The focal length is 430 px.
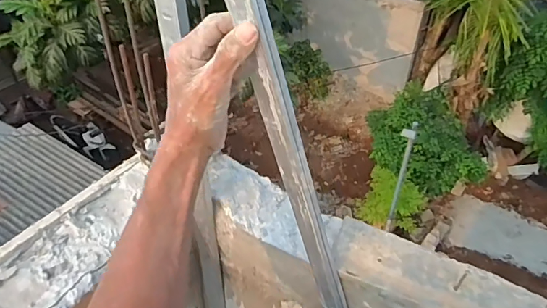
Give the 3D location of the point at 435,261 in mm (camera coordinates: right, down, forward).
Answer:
(207, 137, 537)

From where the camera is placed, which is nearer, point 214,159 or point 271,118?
point 271,118

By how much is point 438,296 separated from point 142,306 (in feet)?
1.106

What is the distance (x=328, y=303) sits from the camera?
0.564 metres

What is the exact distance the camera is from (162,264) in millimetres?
375

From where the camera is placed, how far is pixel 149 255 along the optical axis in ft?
1.216

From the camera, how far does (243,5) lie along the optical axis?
33.0 centimetres

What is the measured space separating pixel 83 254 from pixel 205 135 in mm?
303

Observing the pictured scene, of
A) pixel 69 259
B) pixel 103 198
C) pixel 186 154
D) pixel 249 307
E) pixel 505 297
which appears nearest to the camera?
pixel 186 154

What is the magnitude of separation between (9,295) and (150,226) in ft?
0.875

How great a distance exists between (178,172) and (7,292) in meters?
0.302

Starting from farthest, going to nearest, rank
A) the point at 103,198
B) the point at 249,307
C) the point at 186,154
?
the point at 249,307
the point at 103,198
the point at 186,154

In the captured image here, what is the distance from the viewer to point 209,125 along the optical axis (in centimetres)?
36.5

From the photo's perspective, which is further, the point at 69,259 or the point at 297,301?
the point at 297,301

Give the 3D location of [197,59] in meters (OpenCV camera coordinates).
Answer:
(-0.063, -0.079, 0.366)

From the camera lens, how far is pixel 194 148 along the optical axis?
0.377 meters

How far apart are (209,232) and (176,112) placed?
1.087 feet

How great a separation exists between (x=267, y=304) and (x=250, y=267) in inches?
3.88

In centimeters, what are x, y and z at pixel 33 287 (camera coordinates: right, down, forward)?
(-28.0, 15.6, 52.7)

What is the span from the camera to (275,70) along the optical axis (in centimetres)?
36.0

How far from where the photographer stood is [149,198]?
373 mm

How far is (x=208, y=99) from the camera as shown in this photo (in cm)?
35.4

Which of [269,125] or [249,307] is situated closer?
[269,125]
